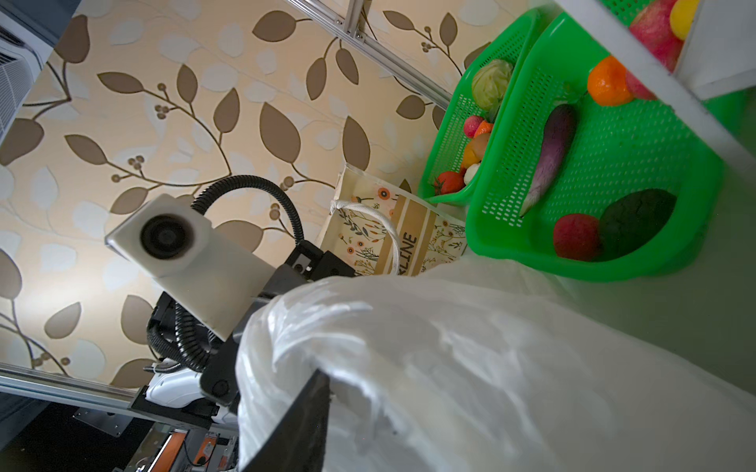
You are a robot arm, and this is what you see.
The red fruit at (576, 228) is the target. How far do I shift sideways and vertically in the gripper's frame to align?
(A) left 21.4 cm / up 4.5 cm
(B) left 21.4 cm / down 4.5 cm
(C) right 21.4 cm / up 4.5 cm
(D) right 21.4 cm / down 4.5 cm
D
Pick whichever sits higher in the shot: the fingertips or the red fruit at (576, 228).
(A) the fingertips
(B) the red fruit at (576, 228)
B
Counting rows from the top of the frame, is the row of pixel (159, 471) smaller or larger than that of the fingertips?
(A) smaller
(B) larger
B
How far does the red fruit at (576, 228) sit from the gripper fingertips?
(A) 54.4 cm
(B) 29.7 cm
B
